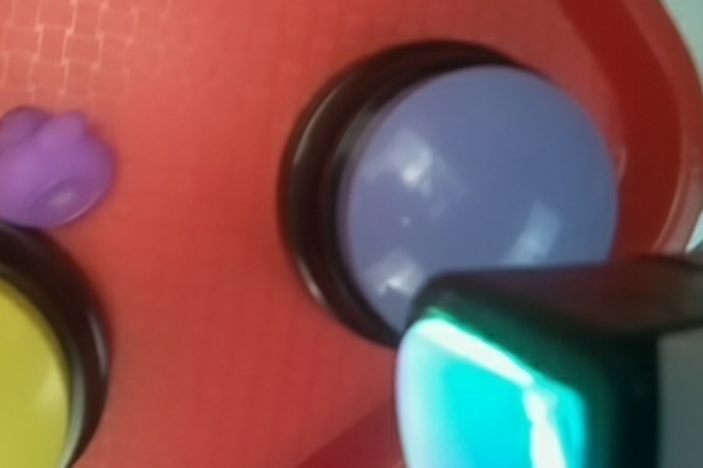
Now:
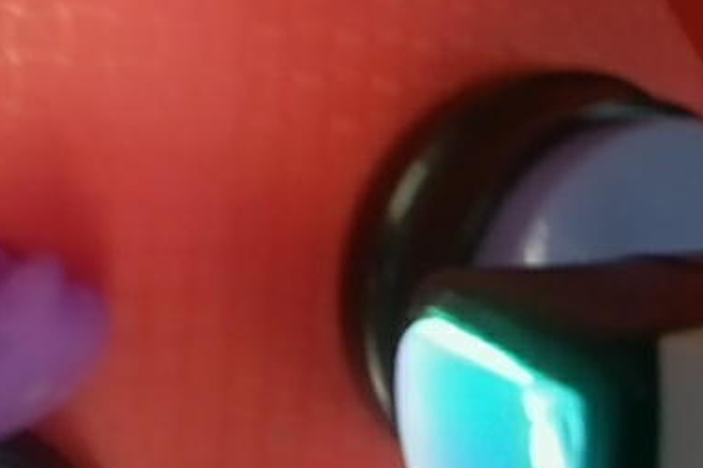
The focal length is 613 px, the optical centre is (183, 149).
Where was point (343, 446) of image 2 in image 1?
[273, 301]
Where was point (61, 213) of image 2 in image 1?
[94, 104]
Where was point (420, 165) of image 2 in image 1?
[336, 96]
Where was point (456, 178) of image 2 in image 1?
[353, 101]
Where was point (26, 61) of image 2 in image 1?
[82, 4]
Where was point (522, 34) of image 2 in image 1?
[432, 18]
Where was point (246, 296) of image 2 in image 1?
[211, 177]
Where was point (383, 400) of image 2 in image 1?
[300, 262]
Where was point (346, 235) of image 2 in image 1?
[286, 145]
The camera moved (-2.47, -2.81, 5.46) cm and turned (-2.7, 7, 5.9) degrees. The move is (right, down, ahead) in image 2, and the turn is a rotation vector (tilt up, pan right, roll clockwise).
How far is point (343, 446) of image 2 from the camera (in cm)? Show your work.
In image 1: (273, 301)
Lens distortion: too large to triangulate
Depth ≈ 12.4 cm
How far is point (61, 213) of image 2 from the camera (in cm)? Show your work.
In image 1: (94, 104)
Lens distortion: small
Corrected for the turn = (94, 104) rotated by (2.7, -7, -5.9) degrees = (9, 87)
Disparity in y = 87 − 213 = -126 px
Pixels from centre = 87 − 149 = -62 px
Depth = (focal length × move down − pixels from centre × move ahead) / disparity = (613 × (-2.81) − (-62) × 5.46) / (-126) = (-1722.53 − (-338.52)) / (-126) = -1384.01 / (-126) = 11.0 cm
